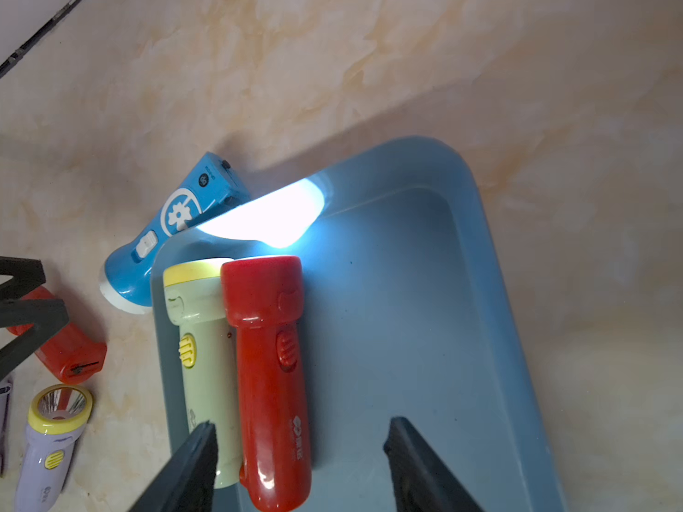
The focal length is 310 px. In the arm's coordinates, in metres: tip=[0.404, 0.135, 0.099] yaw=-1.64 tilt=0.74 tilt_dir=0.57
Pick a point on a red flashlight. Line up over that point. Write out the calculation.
Red flashlight: at (262, 285)
Going straight down, the gripper lands at: (381, 378)
Offset right in the picture ~ -0.048 m
Offset up in the picture ~ 0.047 m
Picture right, in the arm's axes = (cos(yaw), sin(yaw)) = (cos(-1.64), sin(-1.64)) = (-0.069, -0.998)
Picture up, in the arm's axes = (-sin(yaw), cos(yaw)) = (0.998, -0.069)
Move = offset right * picture right + offset up * picture up = -0.048 * (-0.069, -0.998) + 0.047 * (0.998, -0.069) = (0.050, 0.045) m
Goal = tip + move = (0.404, 0.135) + (0.050, 0.045) = (0.454, 0.180) m
Length of the move = sqrt(0.050**2 + 0.045**2) = 0.067 m
Lined up to begin with (within 0.02 m)? 0.067 >= 0.02, so no
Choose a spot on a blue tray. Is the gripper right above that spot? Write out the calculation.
Blue tray: at (410, 343)
Going straight down, the gripper lands at: (381, 378)
Offset right in the picture ~ 0.017 m
Offset up in the picture ~ 0.019 m
Picture right, in the arm's axes = (cos(yaw), sin(yaw)) = (cos(-1.64), sin(-1.64)) = (-0.069, -0.998)
Picture up, in the arm's axes = (-sin(yaw), cos(yaw)) = (0.998, -0.069)
Move = offset right * picture right + offset up * picture up = 0.017 * (-0.069, -0.998) + 0.019 * (0.998, -0.069) = (0.018, -0.018) m
Goal = tip + move = (0.404, 0.135) + (0.018, -0.018) = (0.422, 0.117) m
Length of the move = sqrt(0.018**2 + (-0.018)**2) = 0.025 m
Lined up (within 0.02 m)? 0.025 >= 0.02, so no
